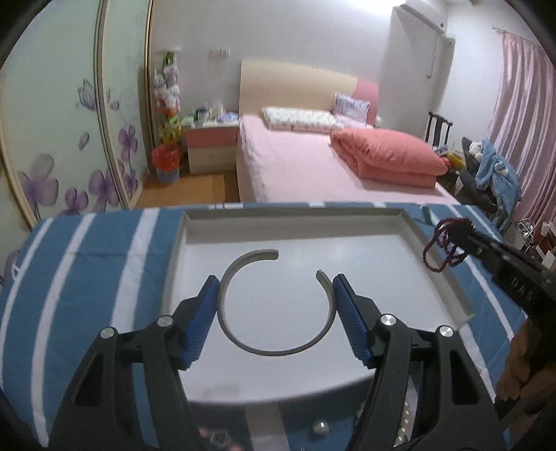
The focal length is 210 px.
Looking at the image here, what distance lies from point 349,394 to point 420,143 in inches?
59.13

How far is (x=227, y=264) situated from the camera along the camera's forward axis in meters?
0.231

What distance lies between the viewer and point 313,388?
0.450ft

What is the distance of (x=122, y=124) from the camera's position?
1.104m

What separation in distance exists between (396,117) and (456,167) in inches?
39.08

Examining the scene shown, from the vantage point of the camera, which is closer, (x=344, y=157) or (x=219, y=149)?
(x=344, y=157)

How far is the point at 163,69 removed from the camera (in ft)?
4.053

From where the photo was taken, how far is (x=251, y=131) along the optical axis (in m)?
1.492

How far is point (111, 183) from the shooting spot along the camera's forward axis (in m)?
1.079

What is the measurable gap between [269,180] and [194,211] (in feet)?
2.534

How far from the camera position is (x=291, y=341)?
17.3 centimetres

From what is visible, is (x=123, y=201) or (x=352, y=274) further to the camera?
(x=123, y=201)

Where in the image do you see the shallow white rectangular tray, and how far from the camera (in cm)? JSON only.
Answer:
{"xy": [195, 239], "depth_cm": 24.9}

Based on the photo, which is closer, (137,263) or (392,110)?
(137,263)

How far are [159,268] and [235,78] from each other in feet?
6.537

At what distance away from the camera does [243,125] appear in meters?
1.623

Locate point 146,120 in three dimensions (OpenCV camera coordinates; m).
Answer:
(-1.228, -0.989, 1.543)

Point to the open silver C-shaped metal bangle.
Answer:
(278,350)

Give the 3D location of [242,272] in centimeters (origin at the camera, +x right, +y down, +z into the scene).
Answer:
(-3.8, 5.0, 22.6)
